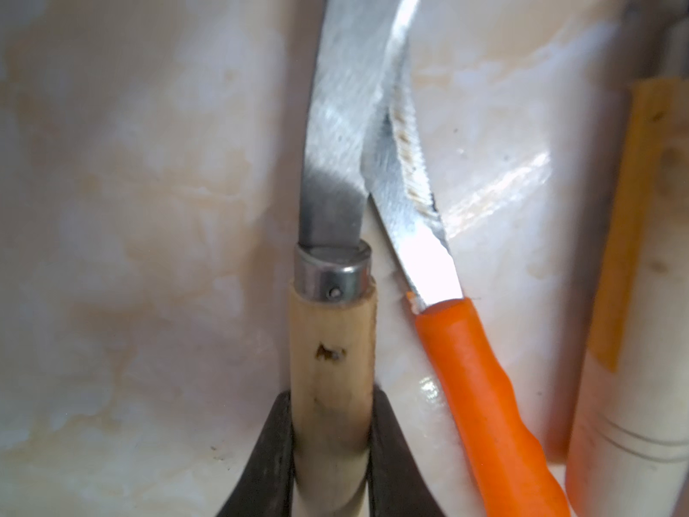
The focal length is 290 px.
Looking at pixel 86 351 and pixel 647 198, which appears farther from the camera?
pixel 86 351

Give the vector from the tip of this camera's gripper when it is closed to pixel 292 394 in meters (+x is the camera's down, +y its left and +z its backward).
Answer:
(-0.015, 0.007, 0.024)

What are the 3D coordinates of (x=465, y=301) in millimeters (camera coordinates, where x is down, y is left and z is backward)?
(10, -29, -74)

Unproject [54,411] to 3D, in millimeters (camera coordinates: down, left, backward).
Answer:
(46, 94, -89)

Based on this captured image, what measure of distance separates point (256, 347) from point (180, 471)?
63mm

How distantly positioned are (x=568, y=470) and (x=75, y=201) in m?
0.157

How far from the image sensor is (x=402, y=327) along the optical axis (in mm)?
84

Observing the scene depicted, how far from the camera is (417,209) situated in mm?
65

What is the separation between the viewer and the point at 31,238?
0.215 ft

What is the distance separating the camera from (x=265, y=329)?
0.267 feet

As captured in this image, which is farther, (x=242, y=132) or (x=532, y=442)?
(x=532, y=442)

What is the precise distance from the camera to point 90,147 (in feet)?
0.191

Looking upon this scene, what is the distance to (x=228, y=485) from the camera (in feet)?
0.361

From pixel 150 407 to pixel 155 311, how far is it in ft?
0.120

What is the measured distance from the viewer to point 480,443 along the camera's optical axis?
0.085 metres

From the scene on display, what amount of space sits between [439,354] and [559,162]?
4.9cm

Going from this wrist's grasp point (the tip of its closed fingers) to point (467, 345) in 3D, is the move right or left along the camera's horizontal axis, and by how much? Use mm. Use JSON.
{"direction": "right", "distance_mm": 36}

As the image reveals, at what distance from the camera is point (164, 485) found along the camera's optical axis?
0.108m

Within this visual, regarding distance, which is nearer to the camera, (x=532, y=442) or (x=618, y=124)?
(x=618, y=124)

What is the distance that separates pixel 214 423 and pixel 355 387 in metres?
0.060

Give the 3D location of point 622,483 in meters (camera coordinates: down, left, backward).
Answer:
(0.055, -0.073, -0.084)

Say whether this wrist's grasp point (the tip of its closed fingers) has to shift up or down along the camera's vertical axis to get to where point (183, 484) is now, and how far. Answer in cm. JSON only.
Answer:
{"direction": "down", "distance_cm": 3.3}

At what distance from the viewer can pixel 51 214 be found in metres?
0.063

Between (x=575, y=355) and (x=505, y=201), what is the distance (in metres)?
0.054

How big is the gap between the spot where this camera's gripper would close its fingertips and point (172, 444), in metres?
0.055
